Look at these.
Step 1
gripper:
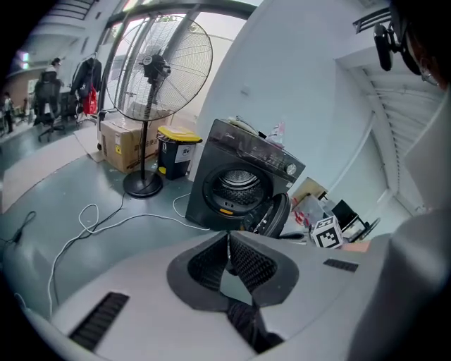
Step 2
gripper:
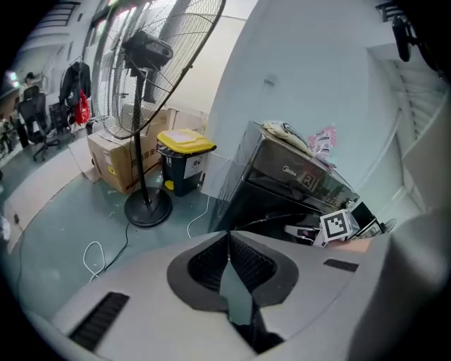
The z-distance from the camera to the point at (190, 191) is 112 cm.
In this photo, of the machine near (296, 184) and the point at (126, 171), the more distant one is the point at (126, 171).
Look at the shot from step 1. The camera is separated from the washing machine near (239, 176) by 77 cm.
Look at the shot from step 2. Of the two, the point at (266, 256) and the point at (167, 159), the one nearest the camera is the point at (266, 256).
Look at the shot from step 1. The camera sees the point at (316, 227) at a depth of 23 cm.
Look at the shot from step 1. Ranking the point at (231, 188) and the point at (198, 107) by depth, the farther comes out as the point at (198, 107).
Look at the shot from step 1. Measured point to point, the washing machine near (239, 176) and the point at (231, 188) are 11 cm apart.
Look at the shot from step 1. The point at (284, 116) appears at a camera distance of 102 cm.
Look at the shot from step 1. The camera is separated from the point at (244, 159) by 56 cm.
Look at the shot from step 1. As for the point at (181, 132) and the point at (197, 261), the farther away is the point at (181, 132).
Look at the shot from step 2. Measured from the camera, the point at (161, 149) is 67 cm away.
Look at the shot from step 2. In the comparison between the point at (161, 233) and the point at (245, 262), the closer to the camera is the point at (245, 262).
